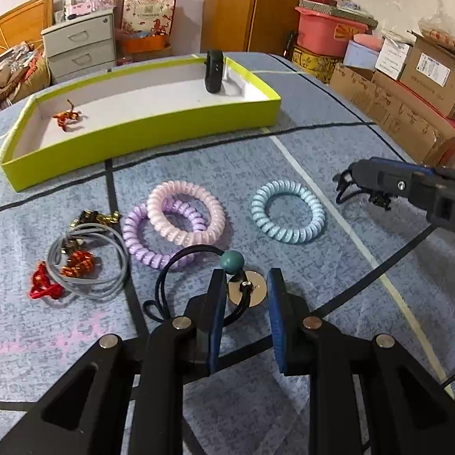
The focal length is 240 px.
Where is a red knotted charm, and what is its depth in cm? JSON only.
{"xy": [42, 284], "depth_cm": 10.4}
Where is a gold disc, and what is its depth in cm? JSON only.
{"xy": [259, 291], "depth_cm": 12.1}
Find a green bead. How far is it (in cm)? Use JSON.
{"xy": [232, 261], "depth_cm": 12.2}
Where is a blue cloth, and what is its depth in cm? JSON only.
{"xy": [443, 266], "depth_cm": 16.1}
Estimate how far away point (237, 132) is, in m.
0.229
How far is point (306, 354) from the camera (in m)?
0.065
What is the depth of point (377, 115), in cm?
59.2
